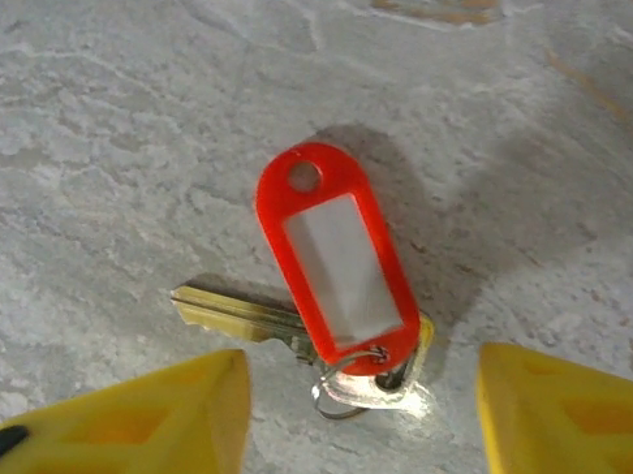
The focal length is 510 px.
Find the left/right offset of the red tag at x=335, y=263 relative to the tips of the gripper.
0.6 centimeters left

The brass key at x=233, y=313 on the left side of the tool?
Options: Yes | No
Yes

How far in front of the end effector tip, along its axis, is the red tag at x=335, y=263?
1.5 centimeters

